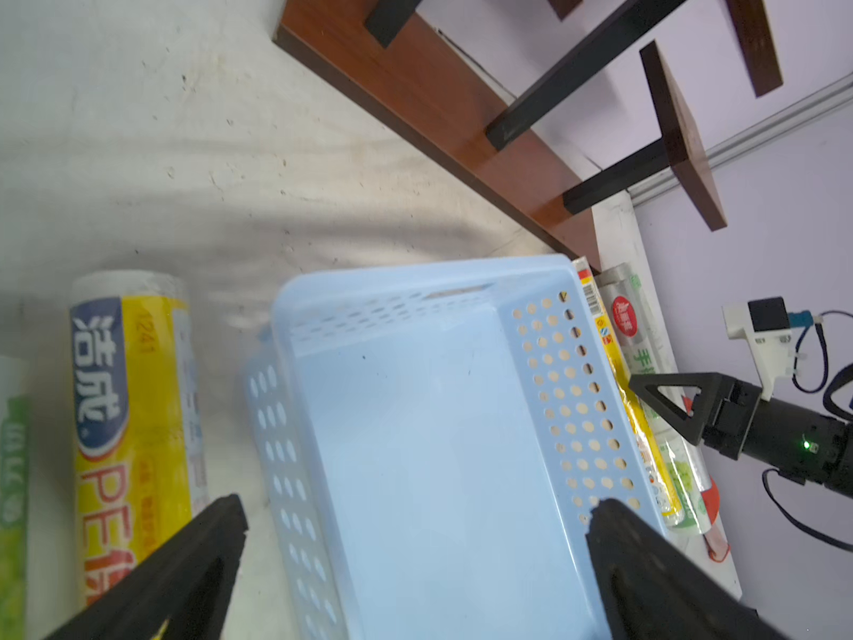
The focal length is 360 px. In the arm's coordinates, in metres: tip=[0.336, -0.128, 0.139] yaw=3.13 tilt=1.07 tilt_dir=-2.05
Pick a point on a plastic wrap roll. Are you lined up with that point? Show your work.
Plastic wrap roll: at (140, 474)
Going straight down, the gripper lands at: (269, 509)
Error right in the image ≈ -0.058 m
Error up in the image ≈ 0.012 m
Image right, in the arm's axes = (cos(yaw), sin(yaw)) = (cos(3.13), sin(3.13)) = (-1.000, 0.012)
Image up, in the arm's axes = (-sin(yaw), cos(yaw)) = (-0.012, -1.000)
Move = error right × image right + error up × image up = -0.058 × (-1.000, 0.012) + 0.012 × (-0.012, -1.000) = (0.058, -0.013) m
New position = tip + move = (0.336, -0.128) + (0.058, -0.013) = (0.394, -0.141) m
Distance to move = √(0.058² + (-0.013)²) = 0.059 m
Lined up (within 0.02 m)? 0.059 ≥ 0.02, so no
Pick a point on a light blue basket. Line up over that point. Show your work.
Light blue basket: at (446, 443)
Going straight down, the gripper lands at: (269, 509)
Error right in the image ≈ 0.121 m
Error up in the image ≈ 0.037 m
Image right, in the arm's axes = (cos(yaw), sin(yaw)) = (cos(3.13), sin(3.13)) = (-1.000, 0.012)
Image up, in the arm's axes = (-sin(yaw), cos(yaw)) = (-0.012, -1.000)
Move = error right × image right + error up × image up = 0.121 × (-1.000, 0.012) + 0.037 × (-0.012, -1.000) = (-0.121, -0.036) m
New position = tip + move = (0.336, -0.128) + (-0.121, -0.036) = (0.215, -0.164) m
Distance to move = √((-0.121)² + (-0.036)²) = 0.126 m
Lined up before the move (within 0.02 m)? 0.126 ≥ 0.02, so no
